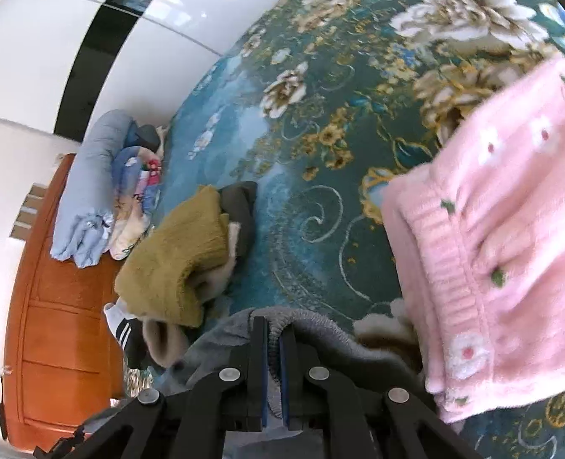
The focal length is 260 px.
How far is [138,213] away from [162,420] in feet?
3.60

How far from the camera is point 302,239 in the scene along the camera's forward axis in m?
0.35

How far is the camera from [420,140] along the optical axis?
0.26 m

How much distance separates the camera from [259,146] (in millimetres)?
516

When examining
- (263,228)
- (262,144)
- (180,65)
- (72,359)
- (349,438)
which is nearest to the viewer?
(349,438)

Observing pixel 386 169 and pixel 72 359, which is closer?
pixel 386 169

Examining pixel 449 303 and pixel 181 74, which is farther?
pixel 181 74

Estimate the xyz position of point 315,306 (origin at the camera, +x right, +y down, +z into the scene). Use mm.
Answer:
(41, 93, 301)

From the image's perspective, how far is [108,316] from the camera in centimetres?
56.3

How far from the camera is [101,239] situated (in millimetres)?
906

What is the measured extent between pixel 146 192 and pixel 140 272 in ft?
2.60

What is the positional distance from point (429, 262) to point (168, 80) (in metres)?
1.74

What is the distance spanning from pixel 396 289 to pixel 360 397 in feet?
0.62

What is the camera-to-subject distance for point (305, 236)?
350 mm

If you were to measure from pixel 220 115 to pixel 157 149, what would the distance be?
640mm

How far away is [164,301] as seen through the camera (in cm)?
35.2

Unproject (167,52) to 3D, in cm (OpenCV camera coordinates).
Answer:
(-65.8, -109.3, 117.6)

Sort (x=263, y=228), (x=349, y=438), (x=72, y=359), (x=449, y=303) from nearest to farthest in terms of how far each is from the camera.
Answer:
(x=349, y=438) → (x=449, y=303) → (x=263, y=228) → (x=72, y=359)

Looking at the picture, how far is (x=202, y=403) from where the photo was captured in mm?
59

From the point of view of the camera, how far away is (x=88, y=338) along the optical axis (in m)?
0.84

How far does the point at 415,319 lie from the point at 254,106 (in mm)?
590

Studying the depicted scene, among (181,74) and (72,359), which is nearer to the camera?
(72,359)

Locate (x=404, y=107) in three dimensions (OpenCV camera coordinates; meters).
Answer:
(0.159, -0.162, 0.284)
